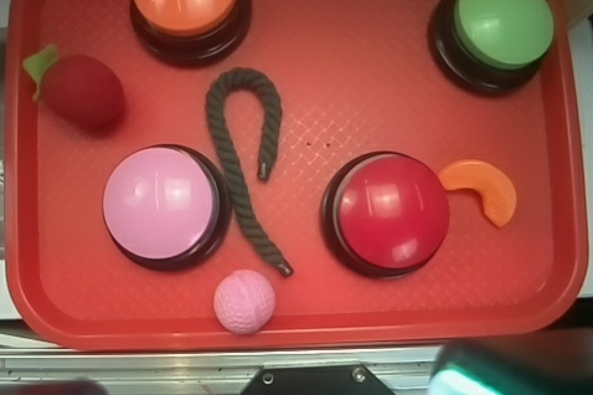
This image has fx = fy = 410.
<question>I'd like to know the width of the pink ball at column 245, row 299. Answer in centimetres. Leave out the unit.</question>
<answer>4.0</answer>
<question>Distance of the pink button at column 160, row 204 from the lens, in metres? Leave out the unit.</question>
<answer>0.257</answer>
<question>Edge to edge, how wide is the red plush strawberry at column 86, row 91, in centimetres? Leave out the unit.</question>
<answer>4.2</answer>
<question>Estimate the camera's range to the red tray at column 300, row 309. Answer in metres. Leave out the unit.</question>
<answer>0.285</answer>
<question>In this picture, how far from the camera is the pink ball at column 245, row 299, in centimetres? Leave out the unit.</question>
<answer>25.5</answer>
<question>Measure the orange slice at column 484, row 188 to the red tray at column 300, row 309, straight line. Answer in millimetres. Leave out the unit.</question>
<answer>154</answer>
